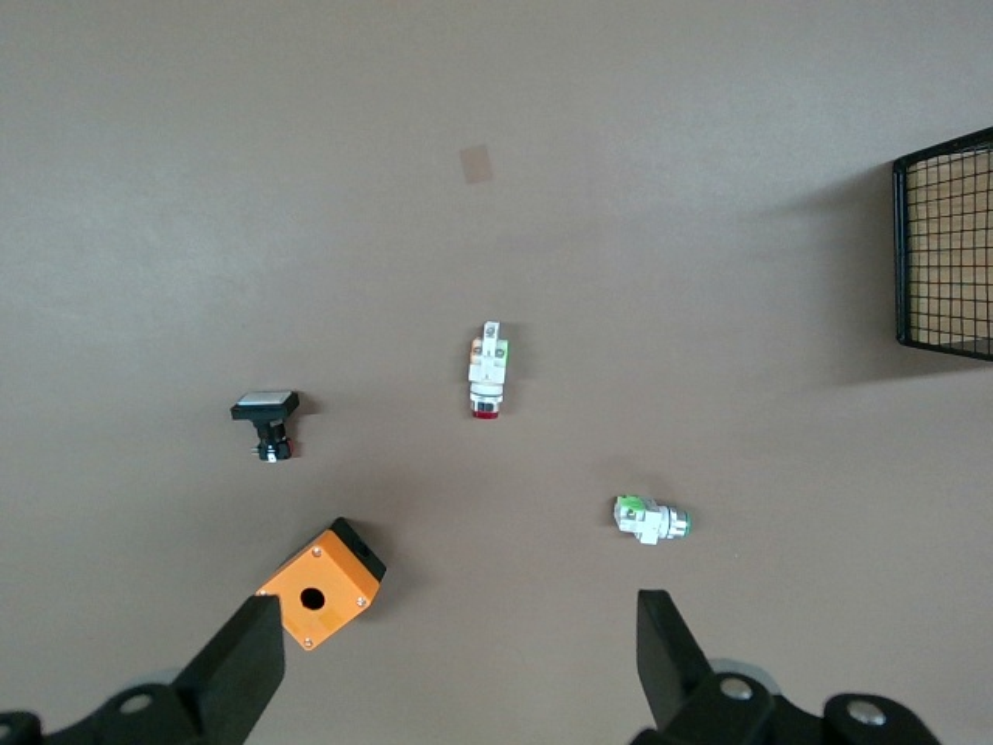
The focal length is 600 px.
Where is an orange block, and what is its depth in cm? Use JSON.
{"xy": [326, 585], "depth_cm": 51.2}
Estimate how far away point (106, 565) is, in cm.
59.1
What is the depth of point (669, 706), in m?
0.120
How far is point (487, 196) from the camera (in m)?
0.512
